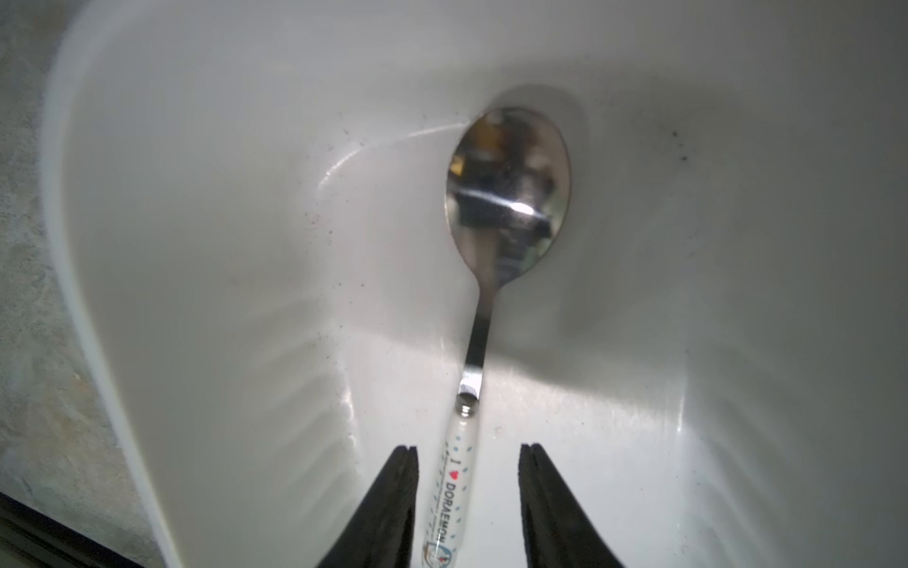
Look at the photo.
sideways and vertical correction to aim the gripper at the spoon at x=508, y=196? Roughly is fine. Don't use digits. -> Right: one centimetre and up: seven centimetres.
Forward gap along the gripper's axis between gripper tips and the spoon at x=508, y=196? Roughly is fine. Don't use digits. -> Three centimetres.
